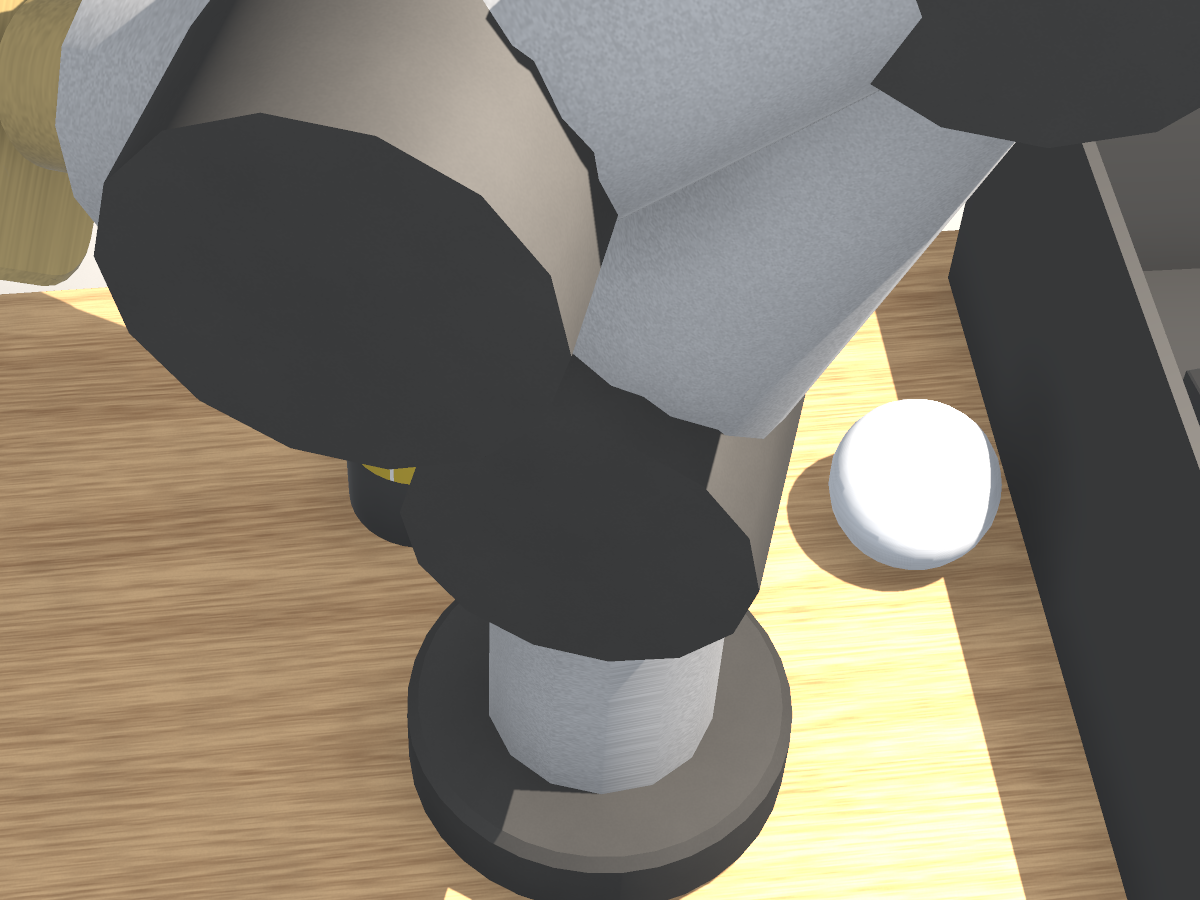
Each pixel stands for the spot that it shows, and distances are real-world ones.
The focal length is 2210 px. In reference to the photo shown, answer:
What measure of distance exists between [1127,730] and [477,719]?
22.9 cm

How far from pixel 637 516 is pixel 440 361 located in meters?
0.150

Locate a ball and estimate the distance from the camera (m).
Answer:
(915, 484), 0.828 m

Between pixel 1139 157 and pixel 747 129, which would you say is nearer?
pixel 747 129

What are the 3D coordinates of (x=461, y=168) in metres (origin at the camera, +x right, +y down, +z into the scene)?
(-0.027, -0.056, 0.436)

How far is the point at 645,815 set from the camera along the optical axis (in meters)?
0.761

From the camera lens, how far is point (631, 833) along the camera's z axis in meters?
0.756

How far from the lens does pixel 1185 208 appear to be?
955 mm

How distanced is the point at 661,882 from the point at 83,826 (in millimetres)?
208

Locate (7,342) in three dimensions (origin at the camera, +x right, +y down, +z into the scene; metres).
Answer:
(-0.250, -0.045, 0.933)

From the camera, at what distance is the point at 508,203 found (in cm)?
44.1

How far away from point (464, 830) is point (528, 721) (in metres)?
0.048

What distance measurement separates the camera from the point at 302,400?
1.630 ft

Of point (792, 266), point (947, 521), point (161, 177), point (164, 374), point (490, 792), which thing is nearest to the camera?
point (161, 177)

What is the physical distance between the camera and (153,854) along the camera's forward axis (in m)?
0.783

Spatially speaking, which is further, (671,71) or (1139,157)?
(1139,157)

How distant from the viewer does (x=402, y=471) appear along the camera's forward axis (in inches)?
32.95

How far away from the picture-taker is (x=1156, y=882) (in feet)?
2.479
